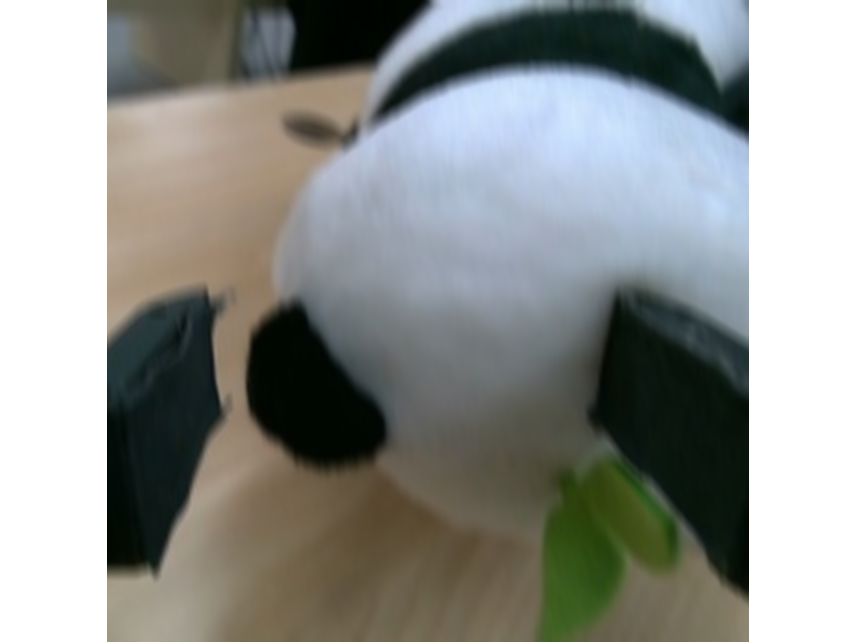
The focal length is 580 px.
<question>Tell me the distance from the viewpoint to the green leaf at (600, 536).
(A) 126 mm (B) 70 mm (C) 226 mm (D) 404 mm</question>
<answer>(A)</answer>
